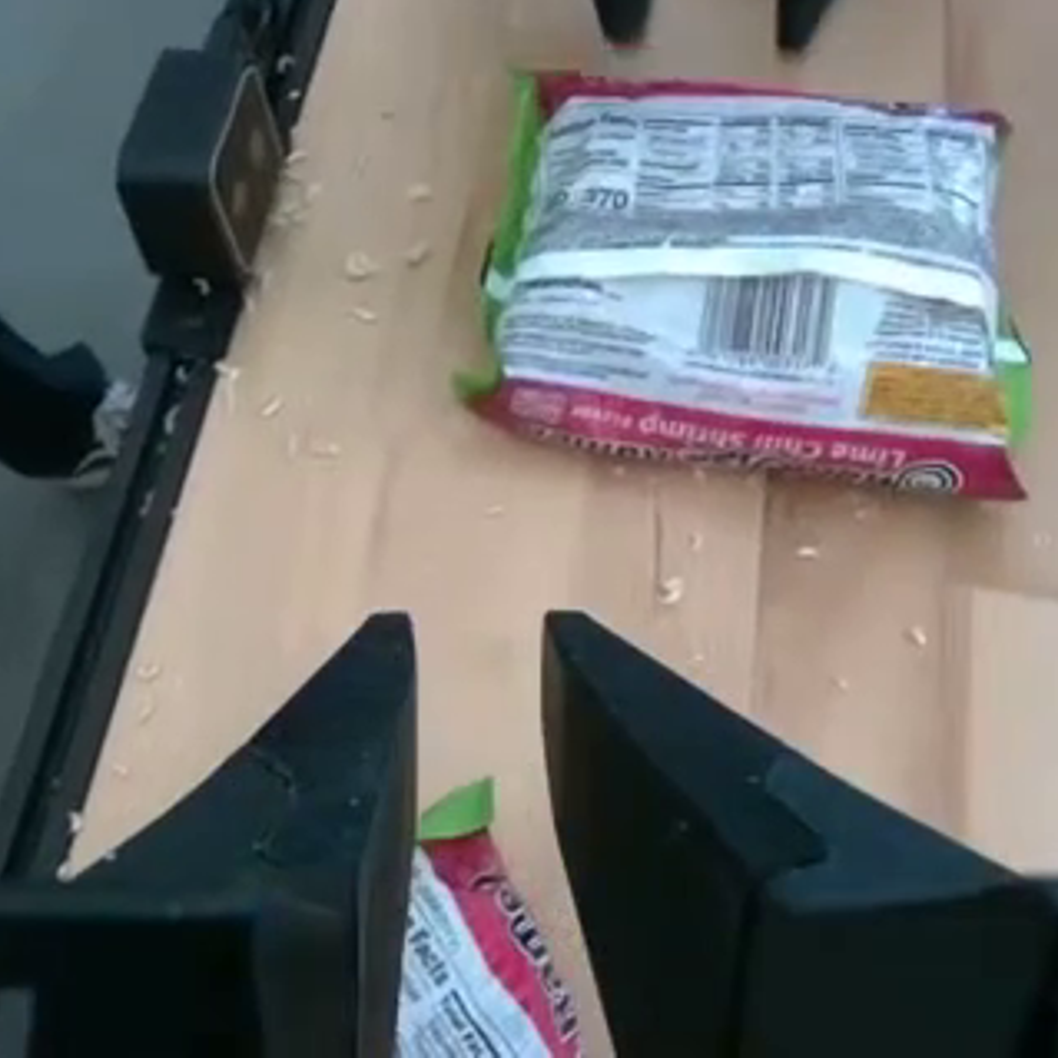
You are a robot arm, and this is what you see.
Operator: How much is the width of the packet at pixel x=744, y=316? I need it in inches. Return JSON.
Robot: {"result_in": 5.0}
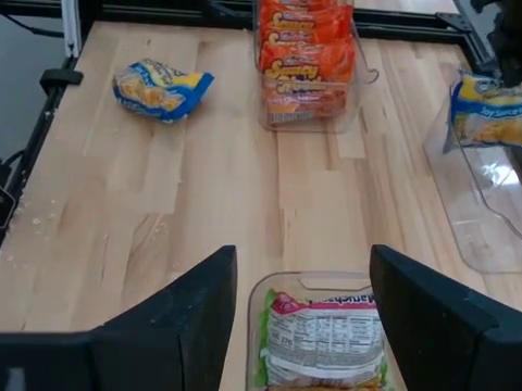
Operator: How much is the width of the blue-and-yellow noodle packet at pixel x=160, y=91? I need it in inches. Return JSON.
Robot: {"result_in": 5.1}
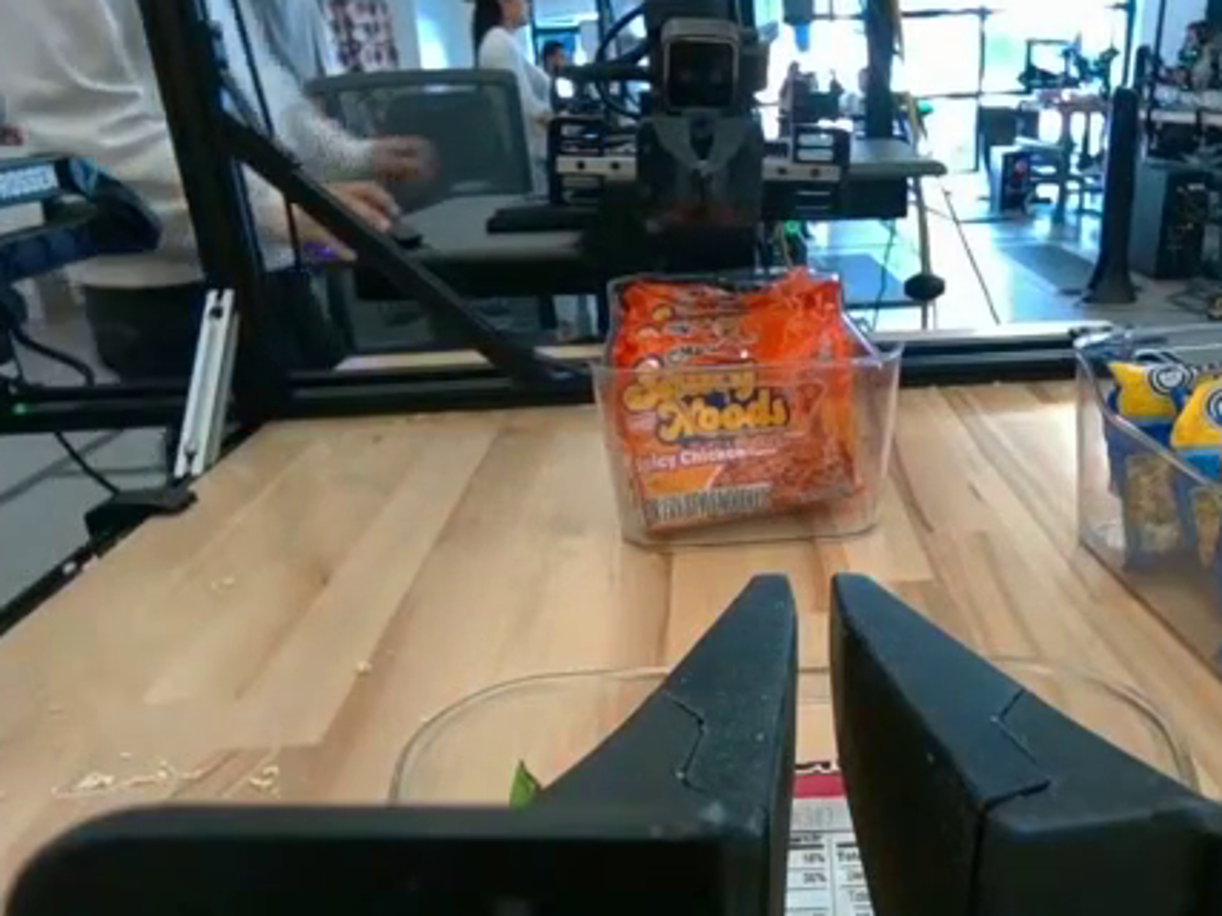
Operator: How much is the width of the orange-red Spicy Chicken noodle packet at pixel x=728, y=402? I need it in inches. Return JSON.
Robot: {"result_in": 5.3}
